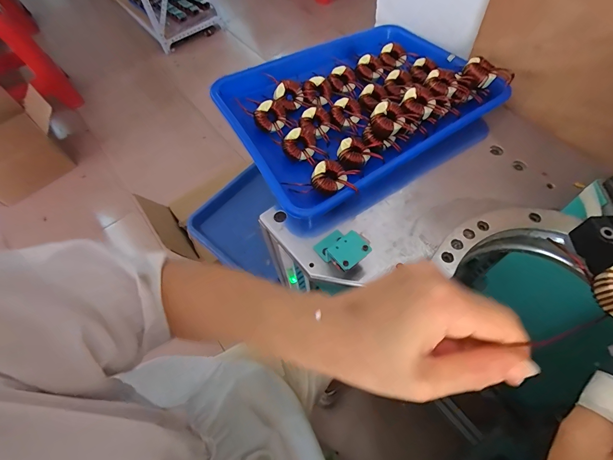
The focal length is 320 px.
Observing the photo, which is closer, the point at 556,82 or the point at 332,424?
the point at 556,82

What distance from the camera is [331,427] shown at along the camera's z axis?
4.218 feet

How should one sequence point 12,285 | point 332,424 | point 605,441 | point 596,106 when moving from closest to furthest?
1. point 605,441
2. point 12,285
3. point 596,106
4. point 332,424

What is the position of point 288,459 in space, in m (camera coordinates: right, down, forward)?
(-0.023, 0.294, 0.415)

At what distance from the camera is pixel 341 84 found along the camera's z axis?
18.25 inches

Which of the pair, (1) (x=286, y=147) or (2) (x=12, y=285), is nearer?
(2) (x=12, y=285)

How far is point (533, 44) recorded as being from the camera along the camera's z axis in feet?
1.230

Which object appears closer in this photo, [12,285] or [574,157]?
[12,285]

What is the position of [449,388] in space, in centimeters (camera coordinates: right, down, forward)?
(7.5, 8.2, 16.9)

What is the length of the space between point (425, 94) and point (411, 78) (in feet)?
0.234

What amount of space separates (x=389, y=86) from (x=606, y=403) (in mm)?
401

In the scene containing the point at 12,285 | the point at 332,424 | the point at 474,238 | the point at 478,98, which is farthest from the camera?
the point at 332,424

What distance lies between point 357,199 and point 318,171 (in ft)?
0.178

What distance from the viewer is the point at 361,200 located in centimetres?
37.1

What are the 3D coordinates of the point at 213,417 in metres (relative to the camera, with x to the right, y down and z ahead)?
(-0.106, 0.212, 0.368)

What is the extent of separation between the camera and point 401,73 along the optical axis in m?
0.445

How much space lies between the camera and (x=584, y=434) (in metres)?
0.167

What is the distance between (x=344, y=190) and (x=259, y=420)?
31.0 cm

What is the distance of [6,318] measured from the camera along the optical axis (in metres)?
0.175

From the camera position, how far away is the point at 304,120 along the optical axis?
1.349ft

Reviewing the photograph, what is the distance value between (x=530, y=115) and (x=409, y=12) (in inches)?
13.09

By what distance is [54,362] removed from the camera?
193 millimetres

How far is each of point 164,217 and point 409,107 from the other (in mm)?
1002
